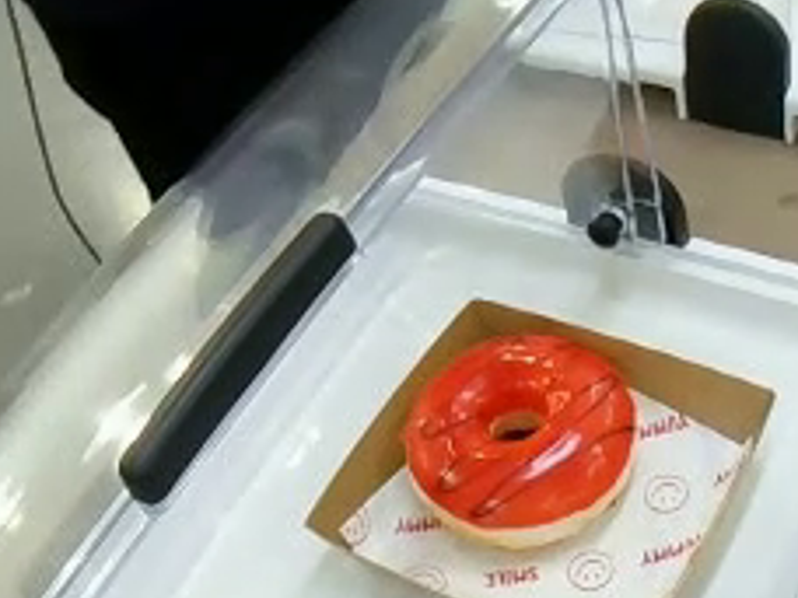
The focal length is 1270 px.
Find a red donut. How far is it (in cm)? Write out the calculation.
Position in the image: (523, 431)
Edge pixels: (438, 514), (609, 365)
Size in the image = sqrt((609 - 438)^2 + (514 - 365)^2) = 227 px
Actual size ≈ 9.1 cm
Distance from the camera = focal length * actual size / size in the image = 1270 * 9.1 / 227 = 50.9 cm
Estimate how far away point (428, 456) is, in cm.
48.8
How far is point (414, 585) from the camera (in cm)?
48.2
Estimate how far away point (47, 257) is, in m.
2.08
